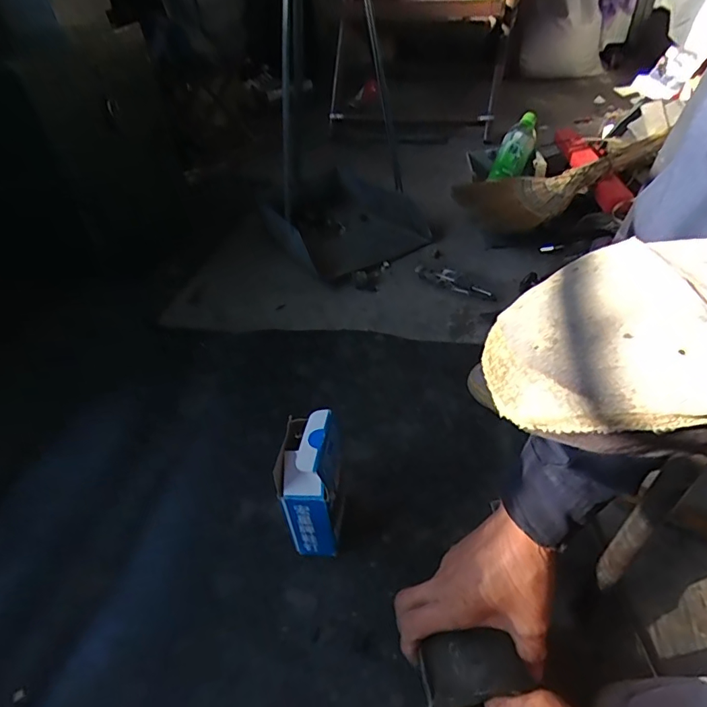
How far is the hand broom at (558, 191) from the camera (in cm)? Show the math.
Opposite edges: (455, 200), (668, 131)
Actual size ≈ 42.3 cm
Size in the image = √((668 − 455)² + (200 − 131)²) = 224 px
Focal length ≈ 490 px
Distance = focal length × actual size ÷ size in the image = 490 × 42.3 ÷ 224 = 92.5 cm
